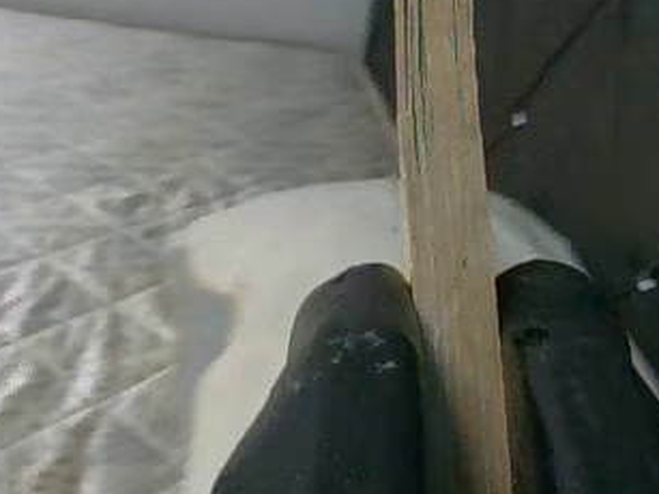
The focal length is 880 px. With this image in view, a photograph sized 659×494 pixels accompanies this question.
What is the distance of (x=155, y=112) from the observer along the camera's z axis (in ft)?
3.724

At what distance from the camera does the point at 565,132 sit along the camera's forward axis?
0.735 meters

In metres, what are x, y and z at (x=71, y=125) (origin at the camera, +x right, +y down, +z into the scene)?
(-0.305, -0.144, 1.065)

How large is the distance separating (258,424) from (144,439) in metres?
0.602

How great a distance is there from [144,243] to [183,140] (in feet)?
0.800

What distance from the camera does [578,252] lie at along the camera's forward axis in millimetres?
696

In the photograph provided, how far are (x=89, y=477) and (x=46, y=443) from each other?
44 mm

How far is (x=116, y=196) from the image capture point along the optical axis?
93.9 cm

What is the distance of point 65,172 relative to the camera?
3.158 feet

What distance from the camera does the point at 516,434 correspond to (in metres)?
0.073

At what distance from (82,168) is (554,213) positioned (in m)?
0.522

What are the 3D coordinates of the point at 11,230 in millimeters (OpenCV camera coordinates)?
(-300, -15, 850)

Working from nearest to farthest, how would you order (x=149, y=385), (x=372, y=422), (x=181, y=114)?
(x=372, y=422)
(x=149, y=385)
(x=181, y=114)

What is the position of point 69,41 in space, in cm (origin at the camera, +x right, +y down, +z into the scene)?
(-37.9, -30.0, 131.1)

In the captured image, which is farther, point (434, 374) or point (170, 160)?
point (170, 160)

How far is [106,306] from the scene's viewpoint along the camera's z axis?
2.540 ft

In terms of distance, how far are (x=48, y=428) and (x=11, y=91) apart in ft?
2.015

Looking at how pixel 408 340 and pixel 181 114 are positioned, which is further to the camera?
pixel 181 114

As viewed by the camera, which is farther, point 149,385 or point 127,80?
point 127,80

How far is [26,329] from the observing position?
72.9 centimetres

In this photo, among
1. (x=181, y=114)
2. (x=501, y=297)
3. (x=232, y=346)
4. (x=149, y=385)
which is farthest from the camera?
(x=181, y=114)

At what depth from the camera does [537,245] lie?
650mm
